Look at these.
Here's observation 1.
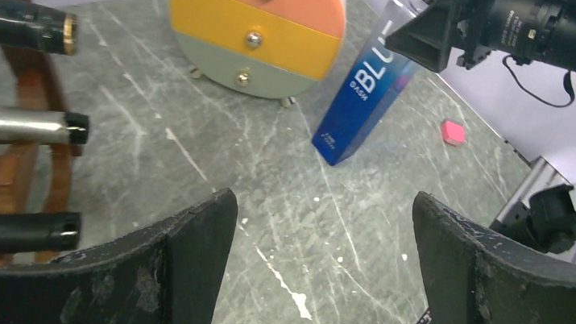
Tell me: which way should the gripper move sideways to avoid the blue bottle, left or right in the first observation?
Left.
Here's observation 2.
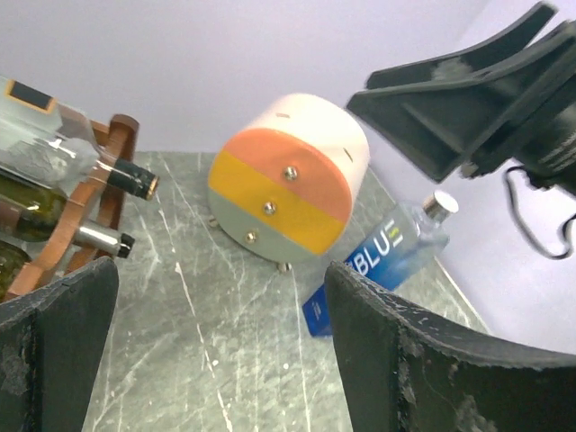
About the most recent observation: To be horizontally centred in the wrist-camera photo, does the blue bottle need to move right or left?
Left.
